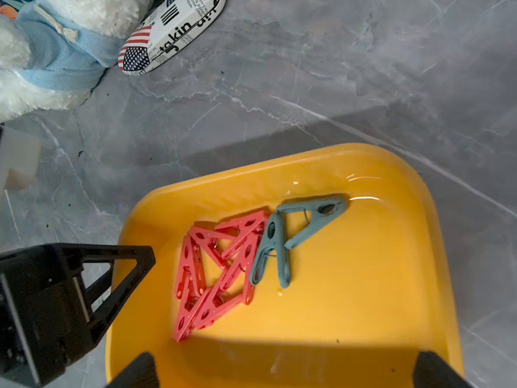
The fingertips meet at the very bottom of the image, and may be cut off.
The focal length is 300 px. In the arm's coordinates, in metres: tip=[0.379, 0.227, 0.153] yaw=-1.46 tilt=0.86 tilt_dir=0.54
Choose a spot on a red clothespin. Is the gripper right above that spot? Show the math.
Red clothespin: at (204, 236)
Spot straight below the gripper: (361, 330)
Gap right in the image ≈ -0.133 m
Gap up in the image ≈ 0.071 m
Image right, in the arm's axes = (cos(yaw), sin(yaw)) = (cos(-1.46), sin(-1.46)) = (0.111, -0.994)
Image up, in the arm's axes = (-sin(yaw), cos(yaw)) = (0.994, 0.111)
Move = gap right × image right + gap up × image up = -0.133 × (0.111, -0.994) + 0.071 × (0.994, 0.111) = (0.056, 0.140) m
Target = tip + move = (0.379, 0.227) + (0.056, 0.140) = (0.435, 0.367) m
Length of the move = √(0.056² + 0.140²) = 0.151 m
Lined up (within 0.02 m)? 0.151 ≥ 0.02, so no
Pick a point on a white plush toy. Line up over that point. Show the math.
White plush toy: at (53, 51)
Spot straight below the gripper: (361, 330)
Gap right in the image ≈ -0.315 m
Gap up in the image ≈ 0.277 m
Image right, in the arm's axes = (cos(yaw), sin(yaw)) = (cos(-1.46), sin(-1.46)) = (0.111, -0.994)
Image up, in the arm's axes = (-sin(yaw), cos(yaw)) = (0.994, 0.111)
Move = gap right × image right + gap up × image up = -0.315 × (0.111, -0.994) + 0.277 × (0.994, 0.111) = (0.240, 0.344) m
Target = tip + move = (0.379, 0.227) + (0.240, 0.344) = (0.619, 0.571) m
Length of the move = √(0.240² + 0.344²) = 0.419 m
Lined up already (within 0.02 m)? 0.419 ≥ 0.02, so no
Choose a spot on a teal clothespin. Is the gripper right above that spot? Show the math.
Teal clothespin: at (275, 229)
Spot straight below the gripper: (361, 330)
Gap right in the image ≈ -0.061 m
Gap up in the image ≈ 0.072 m
Image right, in the arm's axes = (cos(yaw), sin(yaw)) = (cos(-1.46), sin(-1.46)) = (0.111, -0.994)
Image up, in the arm's axes = (-sin(yaw), cos(yaw)) = (0.994, 0.111)
Move = gap right × image right + gap up × image up = -0.061 × (0.111, -0.994) + 0.072 × (0.994, 0.111) = (0.065, 0.069) m
Target = tip + move = (0.379, 0.227) + (0.065, 0.069) = (0.444, 0.296) m
Length of the move = √(0.065² + 0.069²) = 0.095 m
Lined up (within 0.02 m)? 0.095 ≥ 0.02, so no
